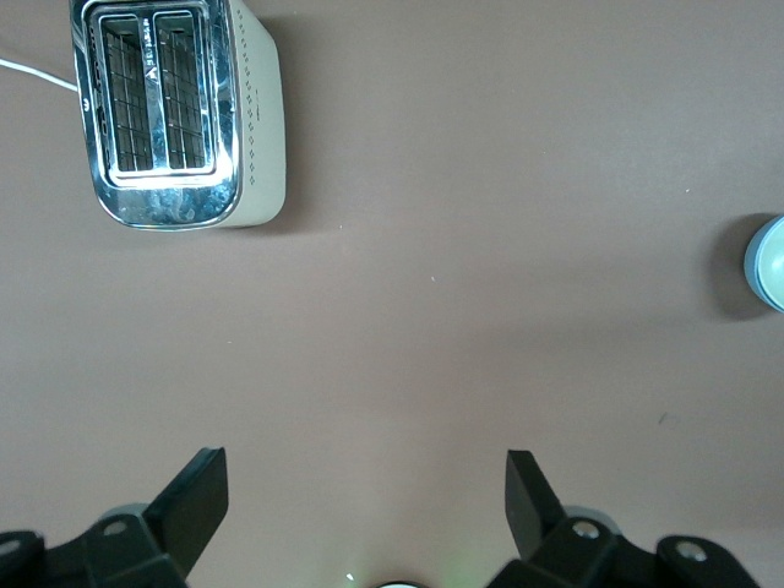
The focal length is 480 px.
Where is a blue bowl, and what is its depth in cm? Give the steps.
Position in the image: (763, 263)
Edge pixels: (764, 224), (764, 301)
Apparent size = 301 - 224 = 77 px
Real size: about 9.1 cm
Distance from the camera = focal length * real size / apparent size = 480 * 9.1 / 77 = 56.7 cm
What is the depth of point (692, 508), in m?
0.662
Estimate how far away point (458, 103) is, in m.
0.594
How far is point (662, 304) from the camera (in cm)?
61.9
